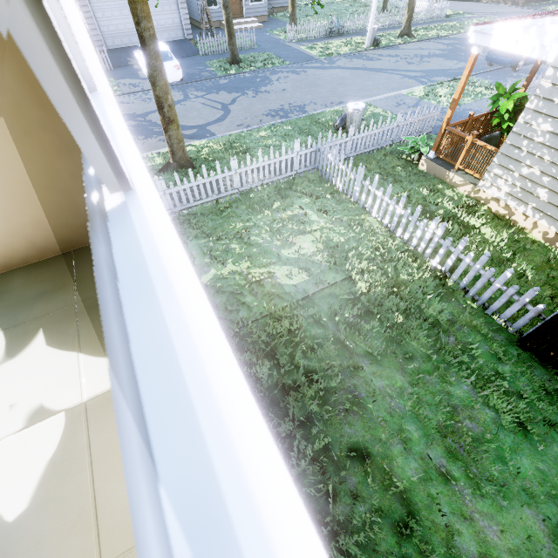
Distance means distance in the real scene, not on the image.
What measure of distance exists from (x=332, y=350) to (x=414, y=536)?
2.65 meters

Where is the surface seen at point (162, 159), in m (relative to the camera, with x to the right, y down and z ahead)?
(-4.14, -4.24, 9.93)

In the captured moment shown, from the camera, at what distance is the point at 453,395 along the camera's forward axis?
464 centimetres

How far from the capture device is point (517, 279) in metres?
6.05

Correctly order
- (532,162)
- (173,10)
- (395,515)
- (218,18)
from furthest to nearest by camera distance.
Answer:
(218,18), (173,10), (532,162), (395,515)

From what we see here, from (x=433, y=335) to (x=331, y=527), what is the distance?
11.7ft

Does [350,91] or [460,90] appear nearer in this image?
[460,90]

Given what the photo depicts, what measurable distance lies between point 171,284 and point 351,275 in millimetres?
6230

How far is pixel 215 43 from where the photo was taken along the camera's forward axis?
1814cm

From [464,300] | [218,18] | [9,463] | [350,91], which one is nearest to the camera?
[9,463]

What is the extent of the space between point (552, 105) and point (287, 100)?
10.6m

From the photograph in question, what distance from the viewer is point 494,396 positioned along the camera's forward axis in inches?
173

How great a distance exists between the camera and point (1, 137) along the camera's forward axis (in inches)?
43.4

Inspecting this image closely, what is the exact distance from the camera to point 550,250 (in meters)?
6.68

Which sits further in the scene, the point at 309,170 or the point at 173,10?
the point at 173,10

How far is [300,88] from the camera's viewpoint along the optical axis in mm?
14508

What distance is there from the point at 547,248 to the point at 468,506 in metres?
6.23

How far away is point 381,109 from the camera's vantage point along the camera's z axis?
12531mm

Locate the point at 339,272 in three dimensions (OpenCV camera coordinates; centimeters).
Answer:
(137, -15, 632)

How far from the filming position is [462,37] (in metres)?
20.8

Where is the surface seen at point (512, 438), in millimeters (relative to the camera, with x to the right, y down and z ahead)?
(3543, 2417, 4238)

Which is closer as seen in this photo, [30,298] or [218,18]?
[30,298]

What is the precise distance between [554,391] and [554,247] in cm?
393
